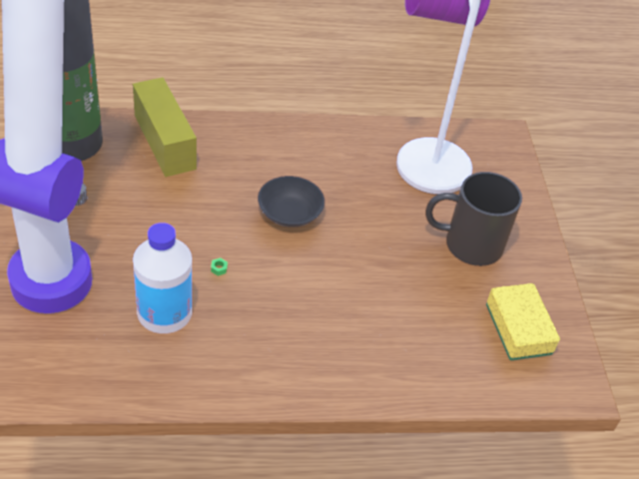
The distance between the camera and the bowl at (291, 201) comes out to 128.1 centimetres.
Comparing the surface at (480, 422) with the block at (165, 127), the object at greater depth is the block at (165, 127).
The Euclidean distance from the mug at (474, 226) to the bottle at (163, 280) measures 39.9 centimetres.
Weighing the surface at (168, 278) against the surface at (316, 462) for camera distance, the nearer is the surface at (168, 278).
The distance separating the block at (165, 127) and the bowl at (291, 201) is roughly 19.6 centimetres.
